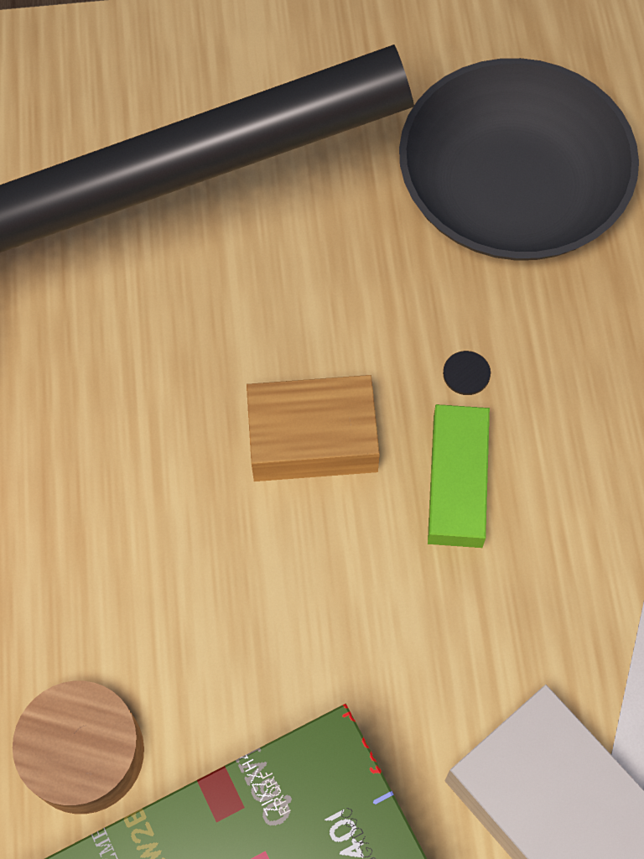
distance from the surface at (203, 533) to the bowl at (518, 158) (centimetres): 21
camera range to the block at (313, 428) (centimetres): 51
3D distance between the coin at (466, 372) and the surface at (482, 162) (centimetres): 10
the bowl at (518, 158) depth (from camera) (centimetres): 58
